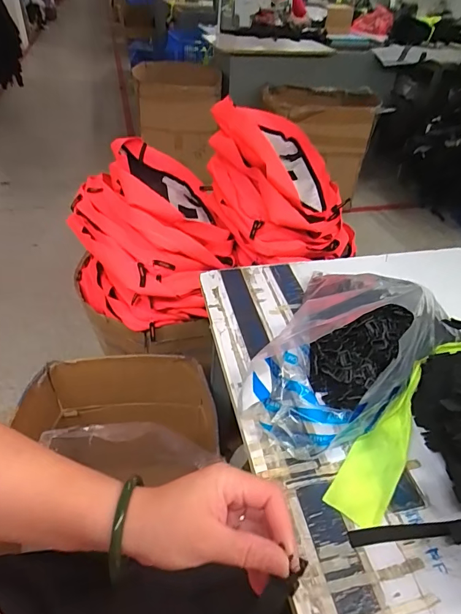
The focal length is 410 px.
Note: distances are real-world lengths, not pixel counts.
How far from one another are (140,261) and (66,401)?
46.1cm

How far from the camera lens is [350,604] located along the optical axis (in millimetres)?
362

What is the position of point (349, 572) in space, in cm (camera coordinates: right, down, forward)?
(11.2, 24.9, 38.2)

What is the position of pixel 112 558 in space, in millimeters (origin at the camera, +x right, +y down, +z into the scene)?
(-82, 175, 283)

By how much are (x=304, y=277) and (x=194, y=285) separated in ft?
0.916

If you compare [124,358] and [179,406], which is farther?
[179,406]

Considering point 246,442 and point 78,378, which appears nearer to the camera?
point 246,442

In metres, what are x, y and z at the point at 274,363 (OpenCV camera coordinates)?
(0.055, 0.070, 0.509)

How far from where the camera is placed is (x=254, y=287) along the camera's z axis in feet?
2.359

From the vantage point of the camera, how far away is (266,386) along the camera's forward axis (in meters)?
0.503

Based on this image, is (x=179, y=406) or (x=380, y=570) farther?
(x=179, y=406)

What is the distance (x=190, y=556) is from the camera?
267mm

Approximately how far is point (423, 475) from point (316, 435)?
0.414 feet

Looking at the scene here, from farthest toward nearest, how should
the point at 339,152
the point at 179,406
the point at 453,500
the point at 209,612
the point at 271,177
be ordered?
1. the point at 339,152
2. the point at 179,406
3. the point at 271,177
4. the point at 453,500
5. the point at 209,612

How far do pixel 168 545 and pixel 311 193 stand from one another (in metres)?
0.941

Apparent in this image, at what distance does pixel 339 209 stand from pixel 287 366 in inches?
23.39

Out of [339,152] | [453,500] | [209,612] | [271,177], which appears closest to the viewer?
[209,612]

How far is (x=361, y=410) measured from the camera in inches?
16.13

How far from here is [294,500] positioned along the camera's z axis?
1.409 feet

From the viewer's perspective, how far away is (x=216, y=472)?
29.5 cm

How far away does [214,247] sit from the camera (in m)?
0.970

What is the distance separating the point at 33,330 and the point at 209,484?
1.752m

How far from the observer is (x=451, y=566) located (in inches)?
15.50
